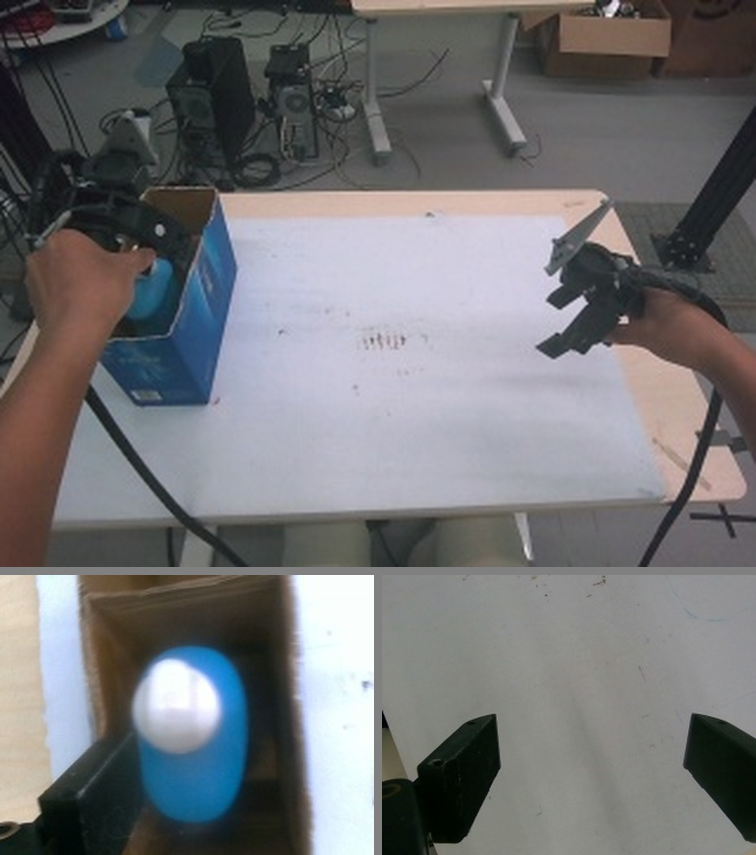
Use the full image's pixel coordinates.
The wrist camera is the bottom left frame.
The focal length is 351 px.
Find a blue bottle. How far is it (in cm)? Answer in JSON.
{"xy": [195, 736], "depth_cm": 13.1}
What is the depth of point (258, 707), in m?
0.317
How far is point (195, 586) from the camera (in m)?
0.161
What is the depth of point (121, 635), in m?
0.199
